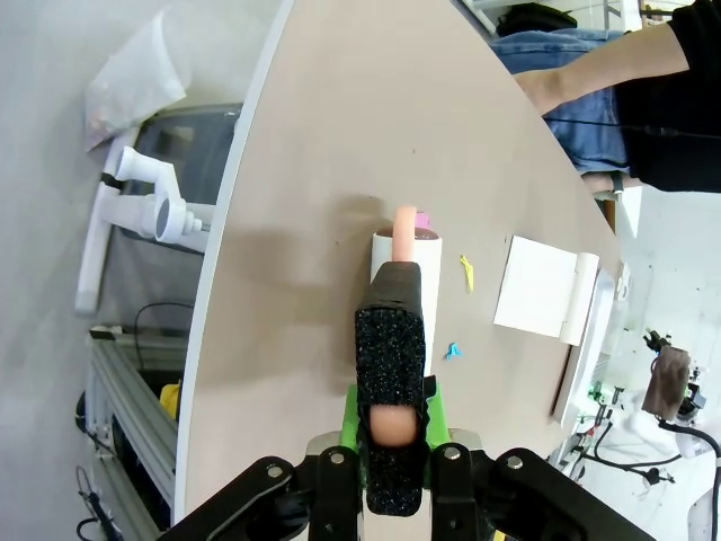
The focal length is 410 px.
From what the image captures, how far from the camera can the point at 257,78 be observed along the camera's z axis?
196mm

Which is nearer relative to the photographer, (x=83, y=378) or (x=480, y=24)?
(x=83, y=378)

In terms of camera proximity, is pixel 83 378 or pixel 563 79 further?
pixel 83 378

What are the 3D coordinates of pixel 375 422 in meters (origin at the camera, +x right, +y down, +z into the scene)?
(0.004, 0.040, 0.109)

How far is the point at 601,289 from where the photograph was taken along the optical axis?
2.965ft

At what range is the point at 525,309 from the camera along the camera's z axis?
437 millimetres

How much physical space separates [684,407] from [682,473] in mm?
2793

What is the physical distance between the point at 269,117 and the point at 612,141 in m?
0.705

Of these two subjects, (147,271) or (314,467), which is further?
(147,271)

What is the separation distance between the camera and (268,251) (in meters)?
0.217

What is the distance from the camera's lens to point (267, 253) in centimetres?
21.7

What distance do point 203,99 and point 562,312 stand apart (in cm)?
94.7

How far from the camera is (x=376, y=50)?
0.798 ft

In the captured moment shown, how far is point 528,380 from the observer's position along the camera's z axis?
0.595m

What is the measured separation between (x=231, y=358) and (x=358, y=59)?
0.644 ft

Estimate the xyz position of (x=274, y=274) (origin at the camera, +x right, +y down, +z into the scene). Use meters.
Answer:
(-0.047, -0.001, 0.223)

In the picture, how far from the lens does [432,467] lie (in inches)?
3.78
